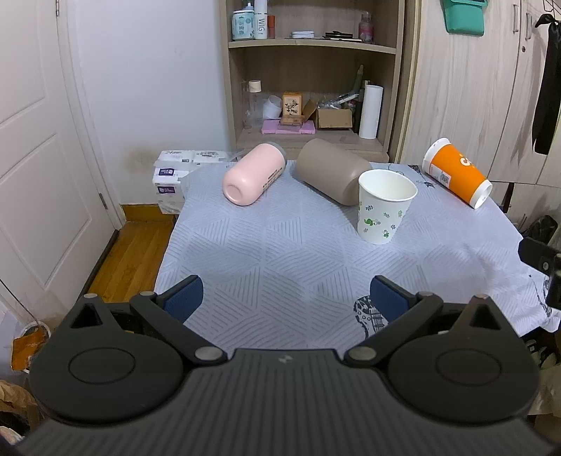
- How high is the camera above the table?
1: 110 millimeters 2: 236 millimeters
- 2
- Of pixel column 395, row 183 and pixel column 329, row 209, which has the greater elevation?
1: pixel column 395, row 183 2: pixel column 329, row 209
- 1
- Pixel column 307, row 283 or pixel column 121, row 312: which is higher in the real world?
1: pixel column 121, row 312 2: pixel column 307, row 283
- 1
